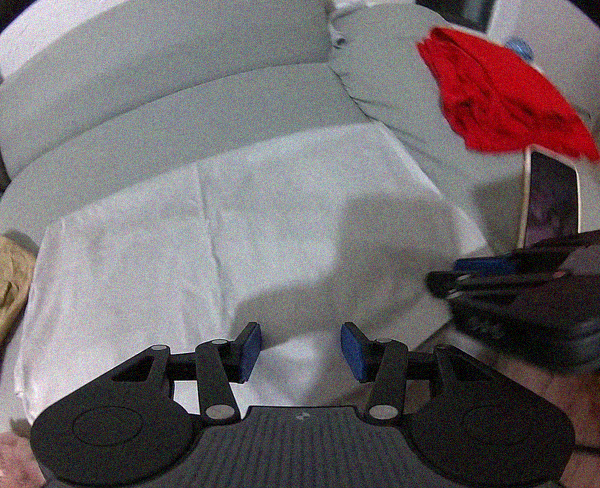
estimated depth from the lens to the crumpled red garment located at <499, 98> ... 23.9 cm
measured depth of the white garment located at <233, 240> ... 21.3 cm
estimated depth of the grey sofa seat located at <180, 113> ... 38.7 cm
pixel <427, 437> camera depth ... 4.9 cm
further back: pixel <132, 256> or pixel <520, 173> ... pixel <520, 173>
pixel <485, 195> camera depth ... 25.1 cm
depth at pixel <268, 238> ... 21.3 cm
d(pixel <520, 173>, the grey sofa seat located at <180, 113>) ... 49.7 cm
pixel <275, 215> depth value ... 22.8 cm
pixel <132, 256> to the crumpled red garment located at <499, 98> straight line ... 43.1 cm
